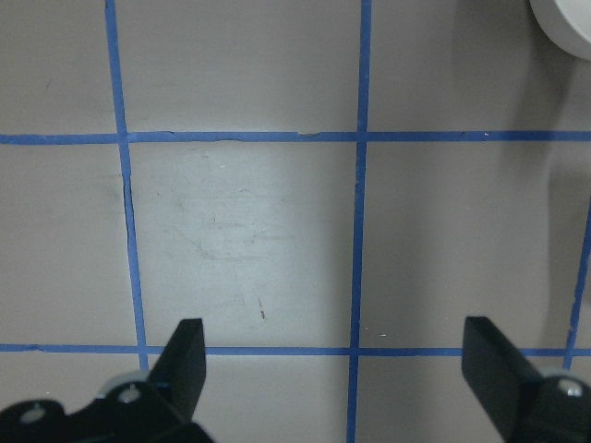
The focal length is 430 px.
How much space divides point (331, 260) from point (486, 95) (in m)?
0.22

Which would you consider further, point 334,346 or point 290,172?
point 334,346

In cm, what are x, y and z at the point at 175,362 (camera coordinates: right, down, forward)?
(-3.3, 3.6, 11.1)

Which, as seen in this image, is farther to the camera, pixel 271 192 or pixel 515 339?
pixel 515 339

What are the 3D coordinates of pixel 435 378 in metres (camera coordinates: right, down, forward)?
(0.150, 0.180, 0.489)

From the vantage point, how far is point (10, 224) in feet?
1.49

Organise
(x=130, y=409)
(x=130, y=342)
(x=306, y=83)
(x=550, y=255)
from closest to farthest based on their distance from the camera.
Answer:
(x=130, y=409) < (x=306, y=83) < (x=550, y=255) < (x=130, y=342)

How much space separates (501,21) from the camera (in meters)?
0.40

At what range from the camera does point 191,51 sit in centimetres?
41.2

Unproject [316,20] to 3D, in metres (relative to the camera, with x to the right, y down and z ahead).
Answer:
(0.012, -0.187, 0.404)

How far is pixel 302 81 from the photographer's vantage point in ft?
1.37

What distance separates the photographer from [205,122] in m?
0.43

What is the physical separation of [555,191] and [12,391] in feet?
2.10

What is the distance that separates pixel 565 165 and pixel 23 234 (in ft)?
1.85

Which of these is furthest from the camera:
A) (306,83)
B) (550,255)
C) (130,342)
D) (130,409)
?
(130,342)

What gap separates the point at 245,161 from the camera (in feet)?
1.43

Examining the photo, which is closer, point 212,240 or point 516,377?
point 516,377

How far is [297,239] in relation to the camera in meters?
0.45

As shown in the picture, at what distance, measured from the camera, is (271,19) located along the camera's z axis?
40.5 centimetres

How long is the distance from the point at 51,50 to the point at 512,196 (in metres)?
0.48

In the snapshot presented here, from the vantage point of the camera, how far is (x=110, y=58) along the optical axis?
1.360 feet

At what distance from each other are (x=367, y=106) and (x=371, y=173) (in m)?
0.07

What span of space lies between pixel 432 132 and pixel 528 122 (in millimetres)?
94
